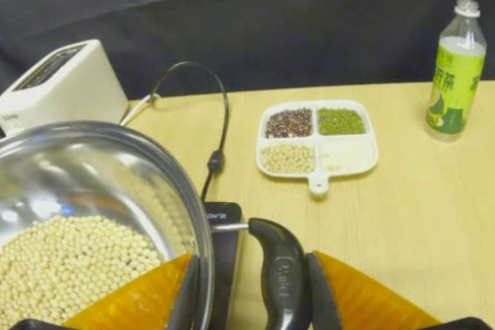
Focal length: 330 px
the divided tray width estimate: 0.163m
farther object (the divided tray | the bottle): the divided tray
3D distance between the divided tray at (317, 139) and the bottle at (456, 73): 0.209m
